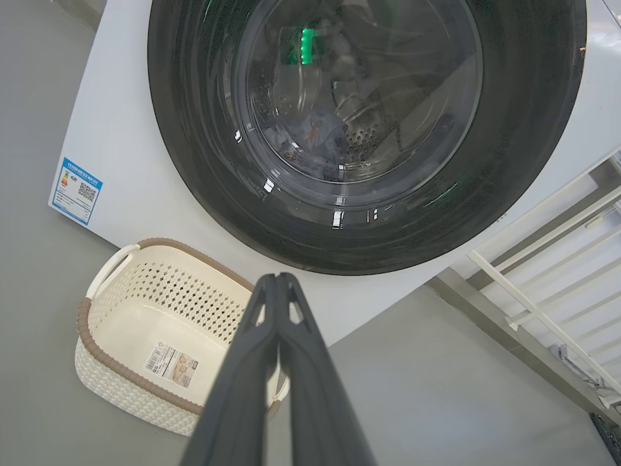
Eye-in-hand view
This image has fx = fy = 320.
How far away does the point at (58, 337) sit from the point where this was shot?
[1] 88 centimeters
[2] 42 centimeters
2
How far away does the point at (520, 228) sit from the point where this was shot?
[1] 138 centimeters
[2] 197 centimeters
1
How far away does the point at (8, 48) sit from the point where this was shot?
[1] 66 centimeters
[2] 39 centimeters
1
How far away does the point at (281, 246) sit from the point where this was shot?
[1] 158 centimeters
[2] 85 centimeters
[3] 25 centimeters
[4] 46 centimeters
4
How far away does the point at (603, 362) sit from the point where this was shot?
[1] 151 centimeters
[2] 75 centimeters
1
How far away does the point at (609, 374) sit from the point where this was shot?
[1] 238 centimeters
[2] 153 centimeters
2
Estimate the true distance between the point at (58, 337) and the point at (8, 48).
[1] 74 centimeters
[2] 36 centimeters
1
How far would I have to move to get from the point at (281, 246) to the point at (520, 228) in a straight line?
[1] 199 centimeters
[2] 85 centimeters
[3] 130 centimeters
3
